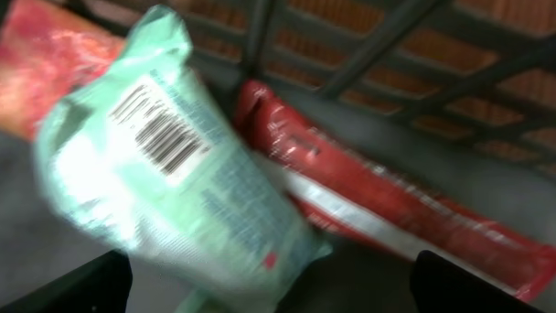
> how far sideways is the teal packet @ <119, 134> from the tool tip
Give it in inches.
left by 1.7 in
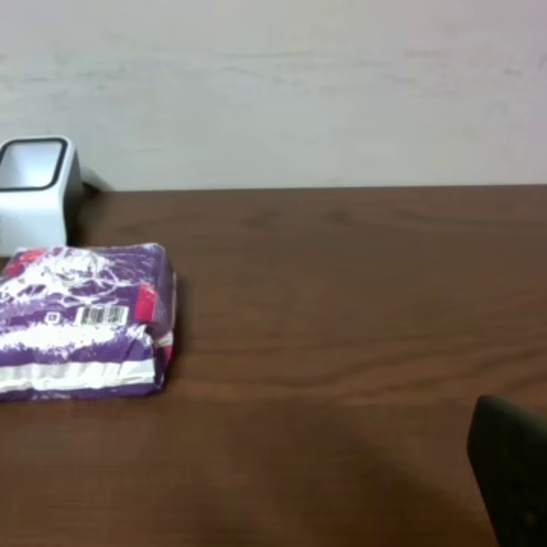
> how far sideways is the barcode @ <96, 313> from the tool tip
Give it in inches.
left by 2.8 in
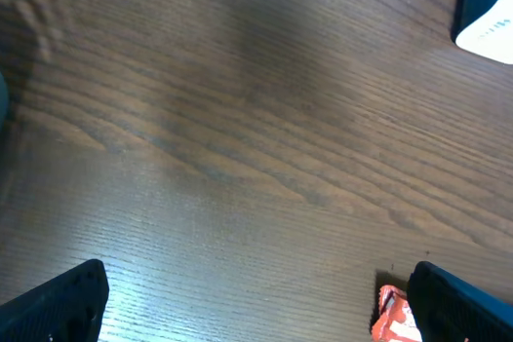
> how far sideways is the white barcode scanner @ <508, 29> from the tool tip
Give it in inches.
right by 8.8 in
